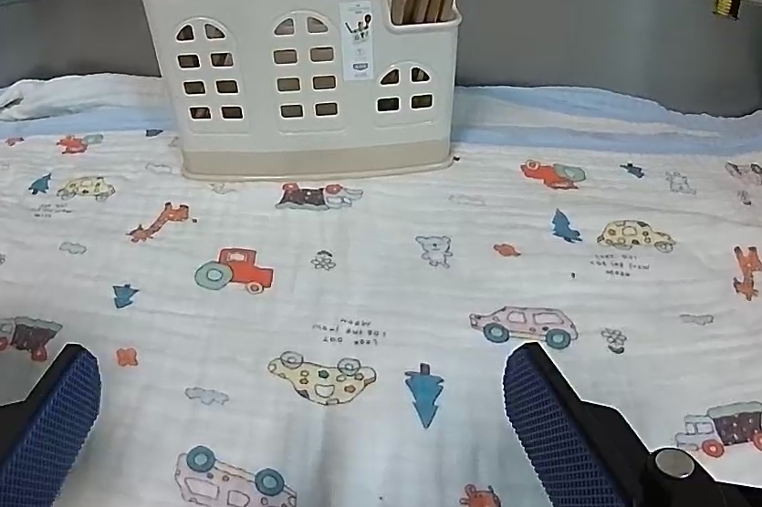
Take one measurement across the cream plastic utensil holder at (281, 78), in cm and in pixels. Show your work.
True span: about 18.8 cm
Opposite edges: (162, 73), (455, 55)
Span in pixels = sqrt((455 - 162)^2 + (73 - 55)^2) = 294 px
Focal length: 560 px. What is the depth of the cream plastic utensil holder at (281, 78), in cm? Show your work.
Distance = focal length * true span / span in pixels = 560 * 18.8 / 294 = 35.8 cm
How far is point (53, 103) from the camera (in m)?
0.491
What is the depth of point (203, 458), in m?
0.227
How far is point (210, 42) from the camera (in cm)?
33.1
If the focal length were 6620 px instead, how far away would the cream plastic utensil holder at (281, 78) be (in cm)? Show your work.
Distance = focal length * true span / span in pixels = 6620 * 18.8 / 294 = 423.3 cm
